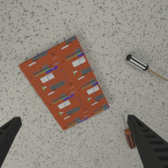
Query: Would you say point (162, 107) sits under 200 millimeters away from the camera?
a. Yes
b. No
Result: b.
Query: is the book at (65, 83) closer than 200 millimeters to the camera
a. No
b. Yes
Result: a.
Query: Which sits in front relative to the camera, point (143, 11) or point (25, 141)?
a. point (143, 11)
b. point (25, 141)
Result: a.
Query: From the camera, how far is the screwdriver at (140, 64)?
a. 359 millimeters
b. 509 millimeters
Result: a.
